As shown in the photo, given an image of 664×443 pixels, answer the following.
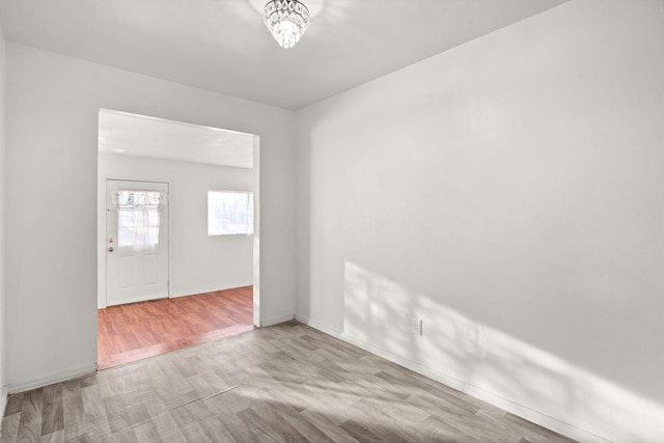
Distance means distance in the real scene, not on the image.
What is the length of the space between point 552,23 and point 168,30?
2.62m

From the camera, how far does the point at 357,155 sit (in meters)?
3.39

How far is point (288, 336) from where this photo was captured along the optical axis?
11.9 ft

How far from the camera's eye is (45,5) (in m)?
2.05

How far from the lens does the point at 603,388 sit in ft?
6.15

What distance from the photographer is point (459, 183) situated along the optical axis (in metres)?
2.55

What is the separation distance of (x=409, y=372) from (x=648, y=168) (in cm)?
220

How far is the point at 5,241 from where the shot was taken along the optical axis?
245 cm

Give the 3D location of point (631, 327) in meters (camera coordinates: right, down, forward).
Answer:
(1.67, 0.59, 1.80)

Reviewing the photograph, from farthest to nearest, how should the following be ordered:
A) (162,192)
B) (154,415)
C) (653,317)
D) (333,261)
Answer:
(162,192)
(333,261)
(154,415)
(653,317)

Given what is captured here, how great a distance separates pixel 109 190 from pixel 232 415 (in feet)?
15.3

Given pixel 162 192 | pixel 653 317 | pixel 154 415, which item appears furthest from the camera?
pixel 162 192

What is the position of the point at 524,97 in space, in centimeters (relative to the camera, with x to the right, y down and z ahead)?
(131, -85, 220)

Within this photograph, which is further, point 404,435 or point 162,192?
point 162,192

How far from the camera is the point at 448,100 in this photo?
8.59 feet

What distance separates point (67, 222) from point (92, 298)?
0.69 meters

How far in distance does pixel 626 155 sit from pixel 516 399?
1.70m

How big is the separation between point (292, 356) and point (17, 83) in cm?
322

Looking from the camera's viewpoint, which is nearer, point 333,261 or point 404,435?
point 404,435

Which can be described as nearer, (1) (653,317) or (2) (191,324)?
(1) (653,317)

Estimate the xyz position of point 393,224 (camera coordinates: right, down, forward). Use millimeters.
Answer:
(584, 29, 3043)

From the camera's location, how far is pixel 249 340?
353cm

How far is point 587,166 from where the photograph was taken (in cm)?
194
